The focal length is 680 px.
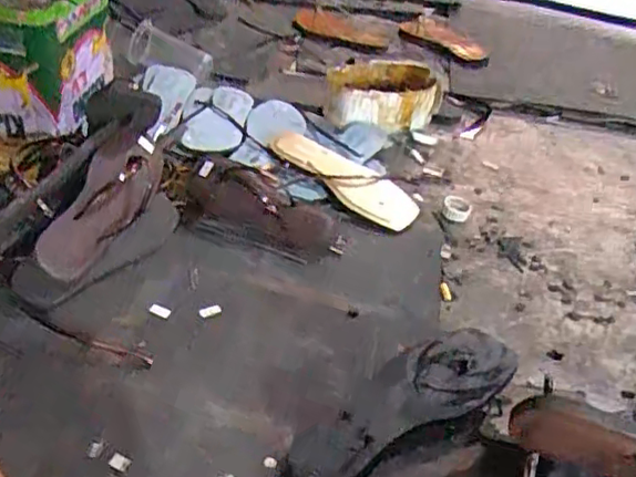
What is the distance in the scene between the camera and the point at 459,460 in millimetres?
603

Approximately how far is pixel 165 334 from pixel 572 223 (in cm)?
63.8

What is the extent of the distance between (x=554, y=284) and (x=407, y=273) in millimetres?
204

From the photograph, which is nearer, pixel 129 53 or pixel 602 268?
pixel 602 268

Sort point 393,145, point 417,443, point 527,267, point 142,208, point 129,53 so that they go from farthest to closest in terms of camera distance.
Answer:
1. point 129,53
2. point 393,145
3. point 527,267
4. point 142,208
5. point 417,443

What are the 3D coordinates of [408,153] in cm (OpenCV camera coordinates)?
(15.2, -14.4, 115.0)

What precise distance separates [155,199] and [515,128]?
0.696m

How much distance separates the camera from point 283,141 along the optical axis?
1.051 m

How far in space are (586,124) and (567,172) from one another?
192 mm

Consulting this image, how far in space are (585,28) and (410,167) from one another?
2.448 ft

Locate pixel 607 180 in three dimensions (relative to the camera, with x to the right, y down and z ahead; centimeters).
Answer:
(48.5, -9.7, 115.8)

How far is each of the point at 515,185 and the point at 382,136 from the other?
0.742 feet

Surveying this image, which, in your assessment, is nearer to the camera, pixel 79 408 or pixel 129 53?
pixel 79 408

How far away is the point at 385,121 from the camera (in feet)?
3.826

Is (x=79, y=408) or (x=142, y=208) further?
(x=142, y=208)

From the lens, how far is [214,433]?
65.9cm

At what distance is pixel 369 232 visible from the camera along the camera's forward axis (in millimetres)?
943

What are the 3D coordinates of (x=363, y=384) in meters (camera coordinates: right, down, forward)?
(0.047, 0.150, 0.703)

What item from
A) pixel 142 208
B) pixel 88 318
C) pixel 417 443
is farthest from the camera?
pixel 142 208

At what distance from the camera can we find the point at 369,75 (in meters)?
1.235

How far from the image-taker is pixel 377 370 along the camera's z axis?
0.721m

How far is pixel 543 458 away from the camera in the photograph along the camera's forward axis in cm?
48.3

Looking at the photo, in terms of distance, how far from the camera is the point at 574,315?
34.38 inches
